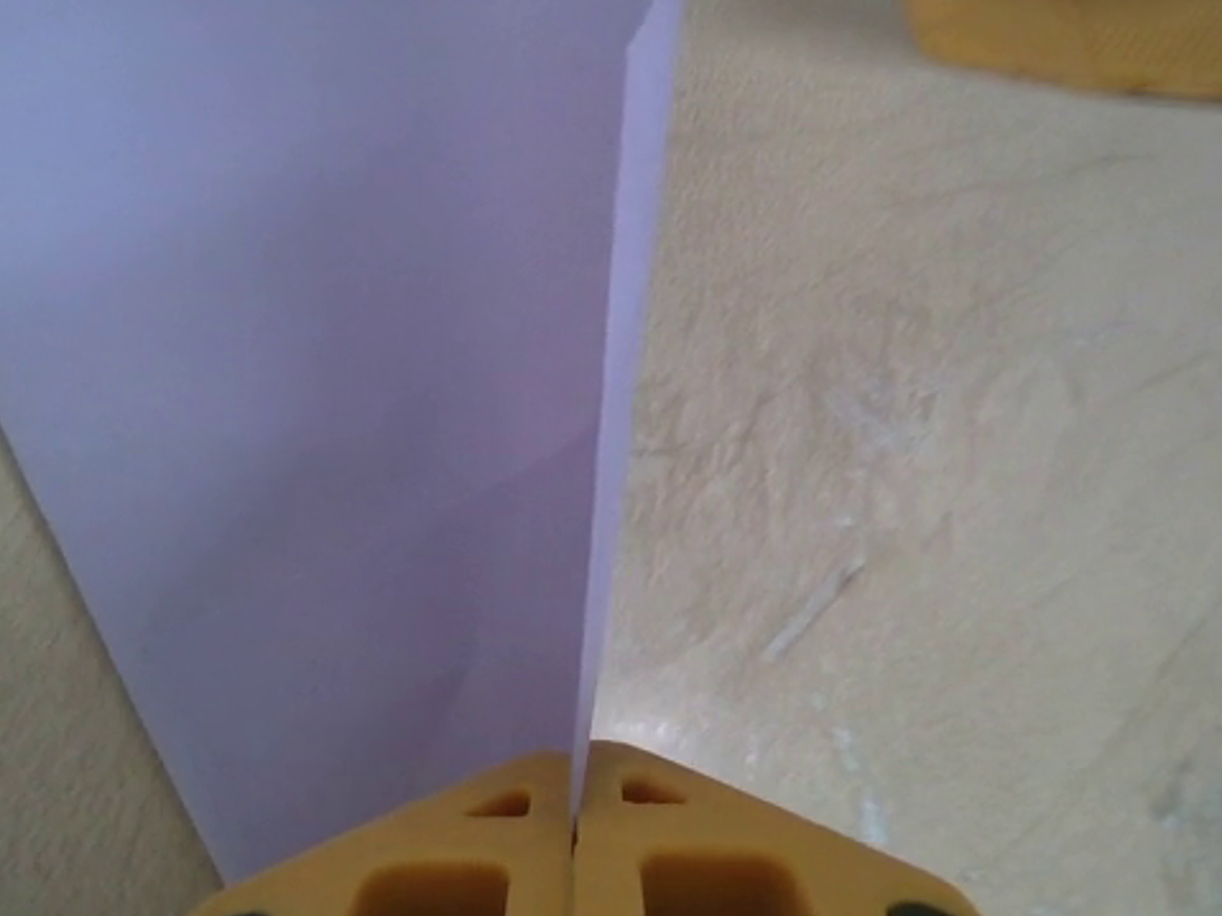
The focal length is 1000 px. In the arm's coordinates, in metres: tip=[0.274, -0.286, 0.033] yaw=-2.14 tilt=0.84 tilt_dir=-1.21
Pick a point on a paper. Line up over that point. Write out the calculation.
Paper: at (269, 126)
Spot straight below the gripper: (486, 768)
Gap right in the picture ≈ -0.028 m
Gap up in the picture ≈ 0.065 m
Picture right, in the arm's axes = (cos(yaw), sin(yaw)) = (cos(-2.14), sin(-2.14)) = (-0.539, -0.842)
Picture up, in the arm's axes = (-sin(yaw), cos(yaw)) = (0.842, -0.539)
Move = gap right × picture right + gap up × picture up = -0.028 × (-0.539, -0.842) + 0.065 × (0.842, -0.539) = (0.070, -0.011) m
New position = tip + move = (0.274, -0.286) + (0.070, -0.011) = (0.344, -0.297) m
Distance to move = √(0.070² + (-0.011)²) = 0.071 m
Lined up before the move (within 0.02 m)? 0.071 ≥ 0.02, so no
